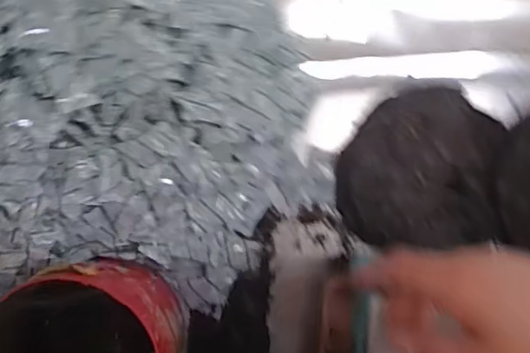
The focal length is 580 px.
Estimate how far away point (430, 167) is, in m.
0.62
